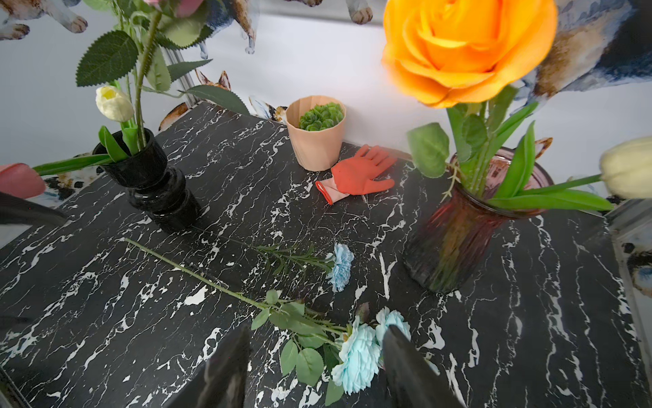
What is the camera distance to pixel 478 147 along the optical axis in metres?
0.204

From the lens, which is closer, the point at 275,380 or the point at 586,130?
the point at 275,380

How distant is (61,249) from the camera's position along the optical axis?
48.1 cm

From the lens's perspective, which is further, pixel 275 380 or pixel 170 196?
pixel 170 196

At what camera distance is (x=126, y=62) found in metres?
0.172

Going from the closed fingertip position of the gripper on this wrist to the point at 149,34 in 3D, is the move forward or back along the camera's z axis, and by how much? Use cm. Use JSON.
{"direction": "forward", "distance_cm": 6.8}

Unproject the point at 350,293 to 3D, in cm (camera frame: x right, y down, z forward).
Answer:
(5.8, 14.1, 39.4)

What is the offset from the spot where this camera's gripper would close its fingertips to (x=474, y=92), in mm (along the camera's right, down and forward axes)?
(77, -103, 17)

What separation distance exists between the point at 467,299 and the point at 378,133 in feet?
1.327

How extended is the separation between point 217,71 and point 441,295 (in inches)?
32.47

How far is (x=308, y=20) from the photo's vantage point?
49.8cm

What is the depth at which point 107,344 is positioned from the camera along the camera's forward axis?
370 mm

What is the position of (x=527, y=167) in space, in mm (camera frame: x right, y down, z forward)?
(198, -35, 214)

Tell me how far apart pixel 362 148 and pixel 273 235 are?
30.3 centimetres

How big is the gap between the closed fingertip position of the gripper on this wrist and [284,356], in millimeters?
269

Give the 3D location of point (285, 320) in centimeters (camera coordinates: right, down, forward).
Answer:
(-4.5, 15.1, 32.5)

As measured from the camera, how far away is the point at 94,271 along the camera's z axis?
44.6 centimetres

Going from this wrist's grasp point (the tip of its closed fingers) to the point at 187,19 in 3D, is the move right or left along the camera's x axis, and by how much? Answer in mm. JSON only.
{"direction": "left", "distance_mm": 84}

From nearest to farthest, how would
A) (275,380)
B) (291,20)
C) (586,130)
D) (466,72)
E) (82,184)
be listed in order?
(466,72) → (275,380) → (586,130) → (291,20) → (82,184)

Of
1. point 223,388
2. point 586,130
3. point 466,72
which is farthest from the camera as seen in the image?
point 586,130

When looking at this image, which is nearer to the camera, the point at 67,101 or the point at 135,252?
the point at 135,252

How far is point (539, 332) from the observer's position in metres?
0.345

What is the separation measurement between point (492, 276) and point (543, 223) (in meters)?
0.176

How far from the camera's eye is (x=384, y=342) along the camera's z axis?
0.094m

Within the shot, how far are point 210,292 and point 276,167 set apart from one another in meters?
0.308

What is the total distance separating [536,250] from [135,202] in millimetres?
741

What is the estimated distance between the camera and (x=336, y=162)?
56.2cm
